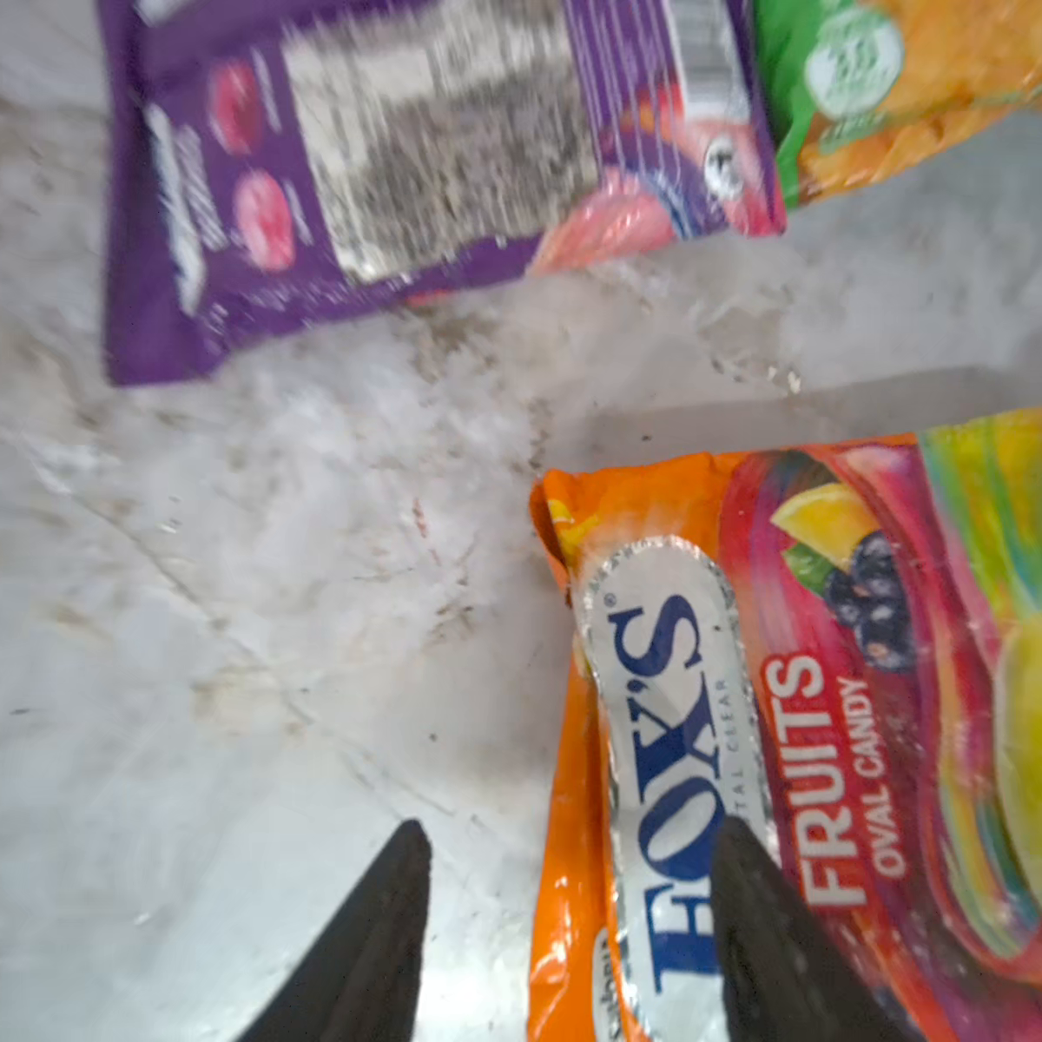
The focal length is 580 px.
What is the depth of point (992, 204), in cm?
15.0
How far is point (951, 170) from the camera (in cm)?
15.1
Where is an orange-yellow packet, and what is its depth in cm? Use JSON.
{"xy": [912, 653], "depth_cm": 11.1}
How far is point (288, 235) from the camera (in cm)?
12.5
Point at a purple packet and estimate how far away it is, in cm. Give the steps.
Pixel: (362, 157)
Endpoints: (112, 192), (775, 181)
Size in pixels = sqrt((775 - 112)**2 + (192 - 181)**2) = 663 px
Physical size ~ 14.7 cm
Distance from the camera = focal length * physical size / size in pixels = 580 * 14.7 / 663 = 12.9 cm
